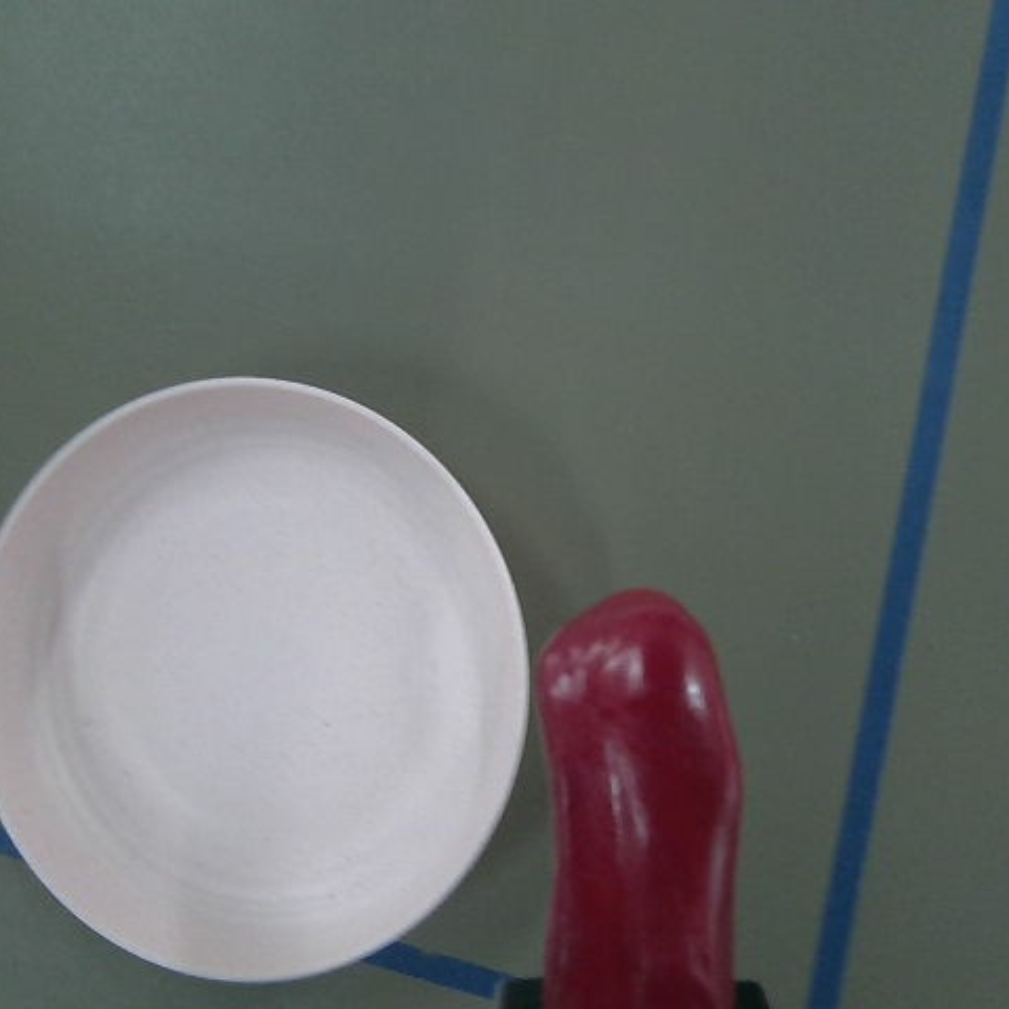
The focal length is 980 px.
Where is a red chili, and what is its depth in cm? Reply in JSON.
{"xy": [642, 755], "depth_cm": 13.8}
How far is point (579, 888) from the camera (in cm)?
13.7
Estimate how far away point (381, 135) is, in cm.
35.8
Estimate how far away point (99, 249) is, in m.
0.375
